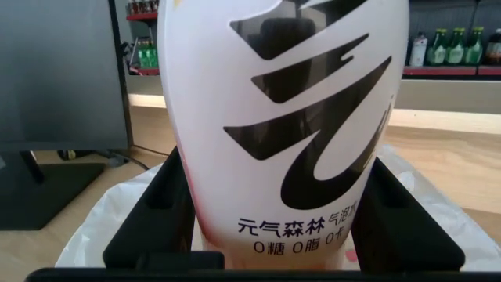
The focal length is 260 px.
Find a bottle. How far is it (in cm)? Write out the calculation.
Position in the image: (419, 43)
Opposite edges: (416, 66), (422, 32)
Apparent size = sqrt((422 - 416)^2 + (66 - 32)^2) = 35 px
Physical size ≈ 17.9 cm
Depth = focal length * physical size / apparent size = 260 * 17.9 / 35 = 133.0 cm
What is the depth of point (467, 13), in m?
1.278
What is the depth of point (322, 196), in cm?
7.0
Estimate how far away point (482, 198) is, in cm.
33.2
